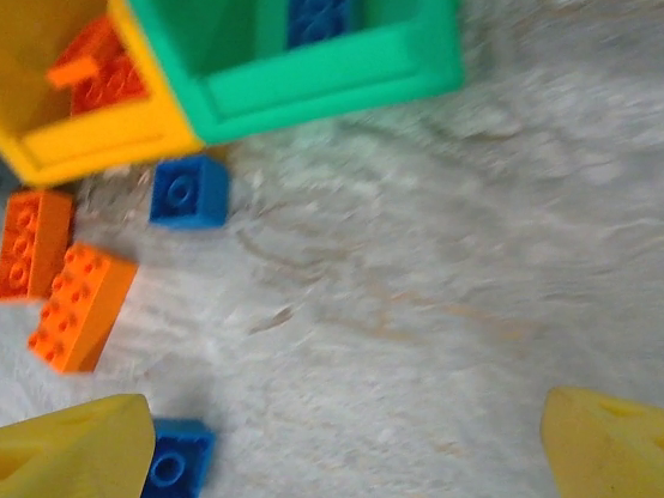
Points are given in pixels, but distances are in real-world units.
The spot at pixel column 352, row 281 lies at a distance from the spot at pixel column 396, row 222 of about 3.2 centimeters.
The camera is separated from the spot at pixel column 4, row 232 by 27.7 centimeters.
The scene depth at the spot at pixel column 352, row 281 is 20.4 centimeters.
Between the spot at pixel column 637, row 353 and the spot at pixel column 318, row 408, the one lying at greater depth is the spot at pixel column 318, row 408.
